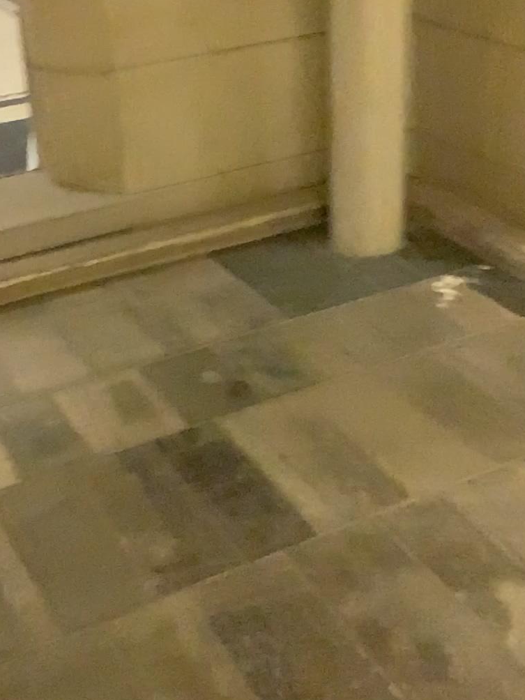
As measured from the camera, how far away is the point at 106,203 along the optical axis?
11.0 ft

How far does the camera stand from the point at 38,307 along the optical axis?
3.00 meters

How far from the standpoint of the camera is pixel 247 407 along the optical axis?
253cm

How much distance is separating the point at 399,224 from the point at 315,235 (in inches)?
10.4

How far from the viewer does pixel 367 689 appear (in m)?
1.82

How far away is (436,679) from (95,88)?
2.03 m

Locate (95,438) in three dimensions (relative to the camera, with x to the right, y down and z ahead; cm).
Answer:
(-36, 19, 245)

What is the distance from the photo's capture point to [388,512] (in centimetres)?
220

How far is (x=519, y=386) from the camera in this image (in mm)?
2571

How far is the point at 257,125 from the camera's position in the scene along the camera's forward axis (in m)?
3.47

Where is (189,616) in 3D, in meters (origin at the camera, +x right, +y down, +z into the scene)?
(-0.13, 0.45, 1.97)

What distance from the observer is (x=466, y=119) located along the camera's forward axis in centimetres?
357

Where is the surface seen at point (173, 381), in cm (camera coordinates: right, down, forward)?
(-21, 7, 265)

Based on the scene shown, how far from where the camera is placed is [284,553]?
2.10 meters
